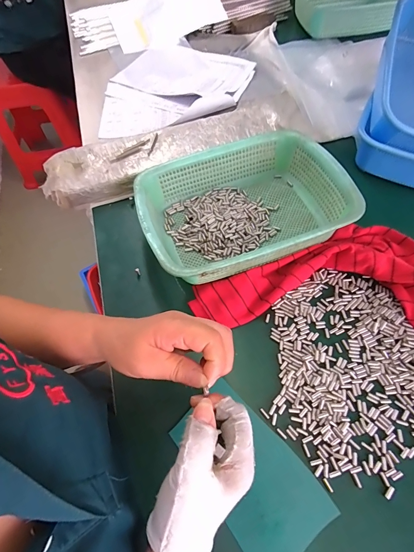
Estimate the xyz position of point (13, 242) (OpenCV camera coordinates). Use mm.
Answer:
(-1020, -174, 1594)

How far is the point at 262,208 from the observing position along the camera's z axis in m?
0.51

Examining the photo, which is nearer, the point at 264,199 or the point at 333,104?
the point at 264,199

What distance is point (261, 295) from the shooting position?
424 mm

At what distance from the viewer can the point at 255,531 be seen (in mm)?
305

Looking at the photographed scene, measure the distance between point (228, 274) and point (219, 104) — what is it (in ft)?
1.36

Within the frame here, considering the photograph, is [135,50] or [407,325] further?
[135,50]

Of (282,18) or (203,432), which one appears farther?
(282,18)

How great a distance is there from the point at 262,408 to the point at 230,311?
5.08 inches

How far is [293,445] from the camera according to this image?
1.128 feet

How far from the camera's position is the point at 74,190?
19.85 inches

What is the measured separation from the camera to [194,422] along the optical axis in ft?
0.77

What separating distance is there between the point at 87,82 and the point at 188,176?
1.492 feet

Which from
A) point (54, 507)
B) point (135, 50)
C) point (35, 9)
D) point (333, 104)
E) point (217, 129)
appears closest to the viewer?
point (54, 507)

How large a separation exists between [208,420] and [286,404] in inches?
6.42

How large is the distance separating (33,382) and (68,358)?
10.2 cm

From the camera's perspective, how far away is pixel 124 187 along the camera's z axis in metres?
0.53

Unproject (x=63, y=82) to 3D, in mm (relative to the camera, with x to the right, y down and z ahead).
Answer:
(-567, -765, 1195)

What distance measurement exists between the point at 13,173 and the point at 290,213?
1570mm

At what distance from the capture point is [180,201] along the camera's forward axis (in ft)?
1.71

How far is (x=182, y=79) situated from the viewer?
2.309ft

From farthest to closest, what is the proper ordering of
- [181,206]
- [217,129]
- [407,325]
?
1. [217,129]
2. [181,206]
3. [407,325]

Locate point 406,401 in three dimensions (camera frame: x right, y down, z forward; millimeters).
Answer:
(238, 150, 362)
